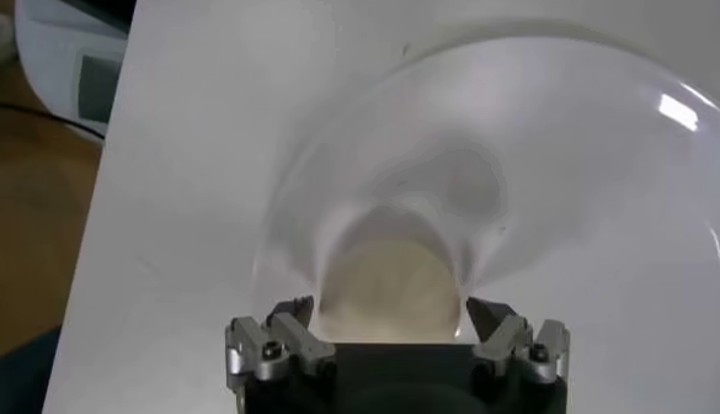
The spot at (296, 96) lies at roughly 26 cm from the camera.
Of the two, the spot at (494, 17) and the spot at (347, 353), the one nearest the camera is the spot at (347, 353).
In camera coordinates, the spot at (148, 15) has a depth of 27 cm.
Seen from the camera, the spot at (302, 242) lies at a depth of 24 cm.
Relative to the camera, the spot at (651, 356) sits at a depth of 24 cm.
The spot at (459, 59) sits 23 cm from the camera.
